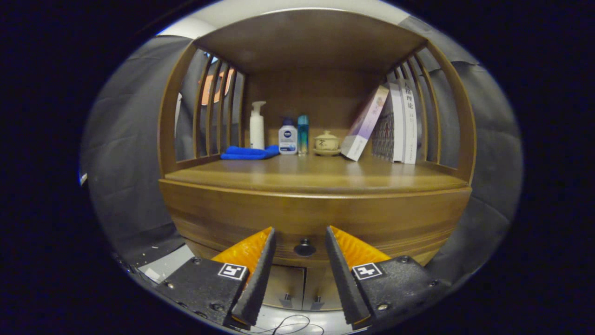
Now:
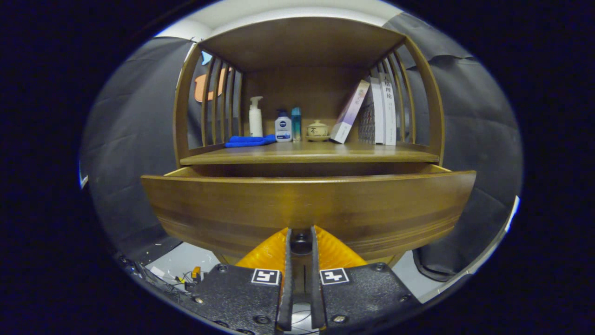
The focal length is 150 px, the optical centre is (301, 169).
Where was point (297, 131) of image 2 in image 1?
[303, 143]
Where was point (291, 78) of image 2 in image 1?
[298, 82]
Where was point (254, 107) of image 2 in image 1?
[255, 113]
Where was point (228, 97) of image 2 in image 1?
[227, 101]
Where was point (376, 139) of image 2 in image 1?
[395, 157]
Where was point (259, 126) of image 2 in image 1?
[261, 136]
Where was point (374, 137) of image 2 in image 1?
[393, 153]
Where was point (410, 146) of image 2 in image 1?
[433, 167]
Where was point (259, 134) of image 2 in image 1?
[260, 144]
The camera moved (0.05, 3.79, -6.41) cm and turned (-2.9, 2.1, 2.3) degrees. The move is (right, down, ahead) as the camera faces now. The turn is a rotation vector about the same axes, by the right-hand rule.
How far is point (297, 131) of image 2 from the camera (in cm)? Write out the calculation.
Match in image 1: (303, 143)
Lens distortion: too large to triangulate
Estimated depth ≈ 52.3 cm
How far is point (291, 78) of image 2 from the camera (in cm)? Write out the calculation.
Match in image 1: (298, 82)
Lens distortion: too large to triangulate
Estimated depth ≈ 49.3 cm
